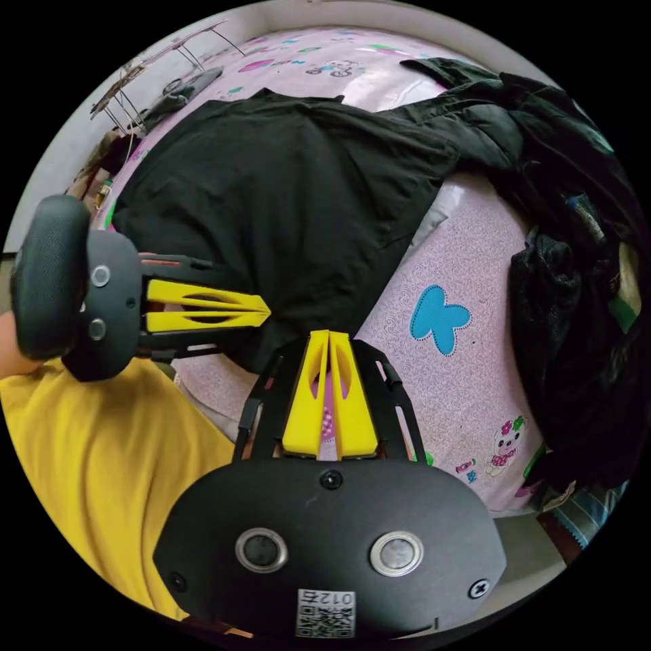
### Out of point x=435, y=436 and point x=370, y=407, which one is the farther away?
point x=435, y=436

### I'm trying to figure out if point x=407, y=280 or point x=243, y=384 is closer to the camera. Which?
point x=407, y=280

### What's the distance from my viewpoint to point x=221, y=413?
approx. 22.5 cm

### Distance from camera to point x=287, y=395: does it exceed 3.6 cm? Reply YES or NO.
YES

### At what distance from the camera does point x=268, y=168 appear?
approx. 16.4 cm

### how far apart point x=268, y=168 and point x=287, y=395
approx. 23.8 cm

